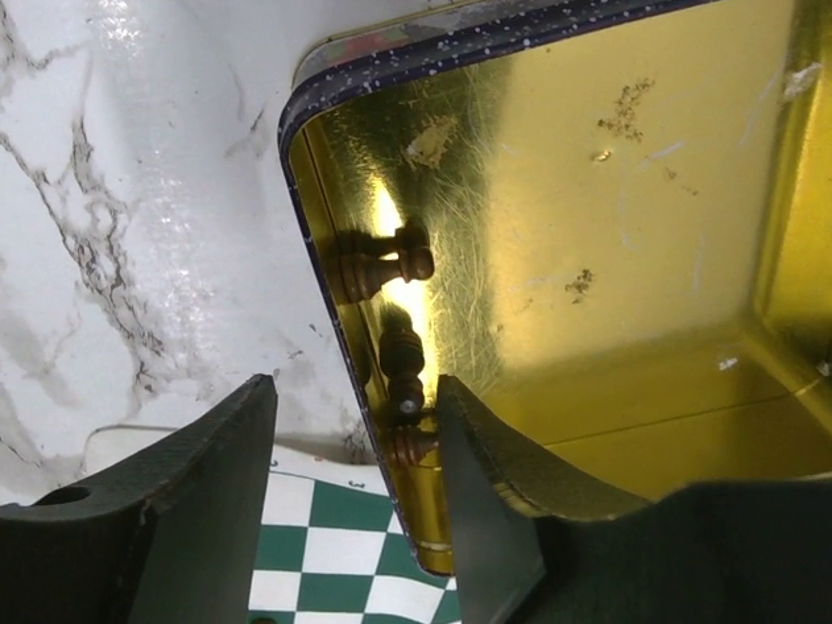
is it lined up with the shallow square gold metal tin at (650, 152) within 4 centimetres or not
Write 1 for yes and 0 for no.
0
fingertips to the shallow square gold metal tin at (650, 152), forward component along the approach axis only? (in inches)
2.5
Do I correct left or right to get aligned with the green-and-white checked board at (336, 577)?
left
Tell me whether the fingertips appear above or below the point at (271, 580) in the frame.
above
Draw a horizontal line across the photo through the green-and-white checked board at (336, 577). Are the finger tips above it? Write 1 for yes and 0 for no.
1
